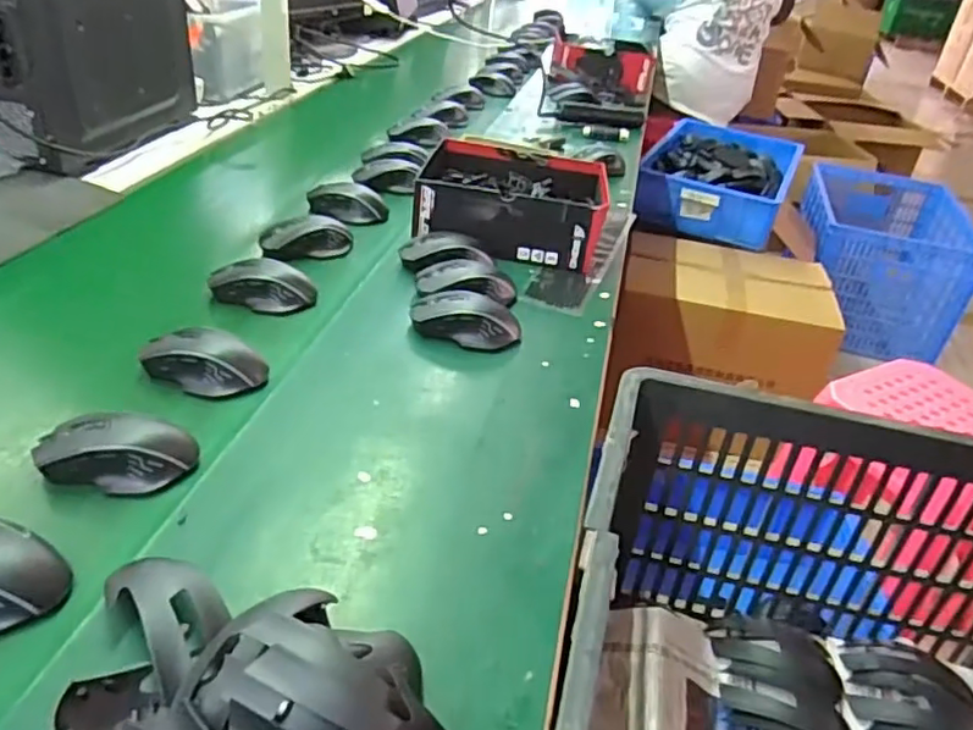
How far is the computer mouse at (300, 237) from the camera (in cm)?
94.3
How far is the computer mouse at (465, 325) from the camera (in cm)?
80.1
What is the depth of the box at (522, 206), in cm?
102.7
